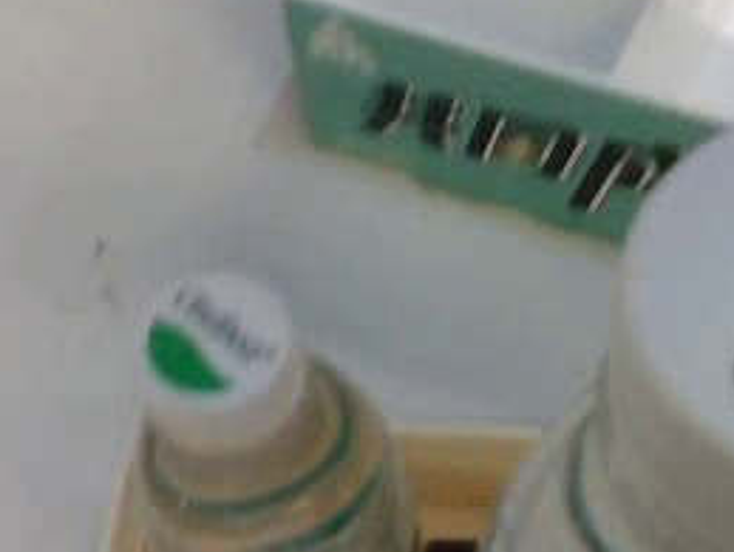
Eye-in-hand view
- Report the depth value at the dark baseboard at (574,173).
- I can't spot any dark baseboard.
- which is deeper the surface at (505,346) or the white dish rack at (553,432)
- I can't find the white dish rack in this picture.
